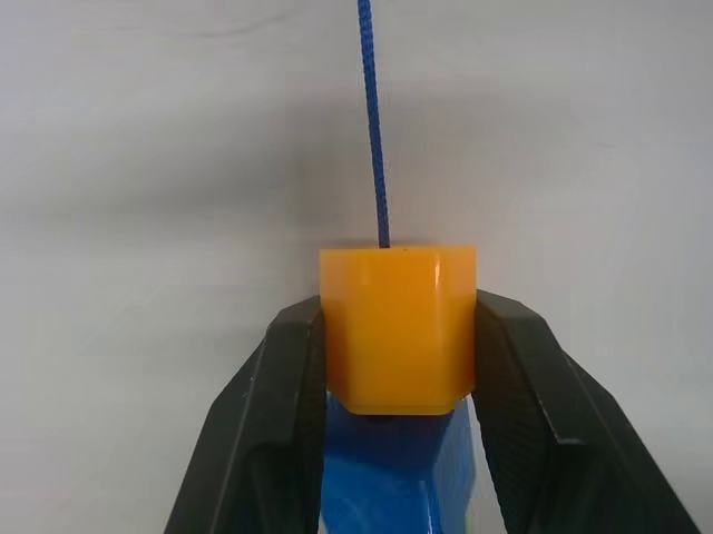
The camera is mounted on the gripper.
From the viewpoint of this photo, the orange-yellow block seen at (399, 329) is 3 in away.
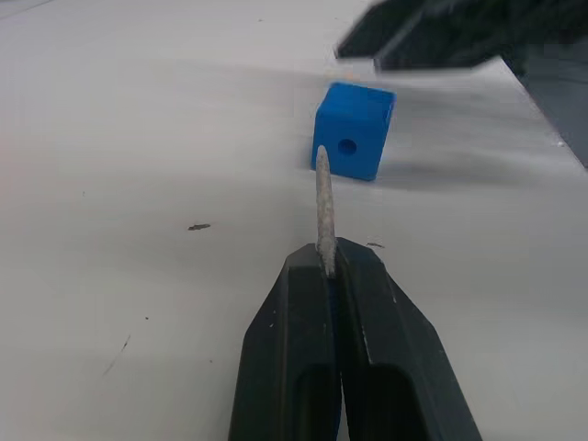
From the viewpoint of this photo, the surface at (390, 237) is 5 in away.
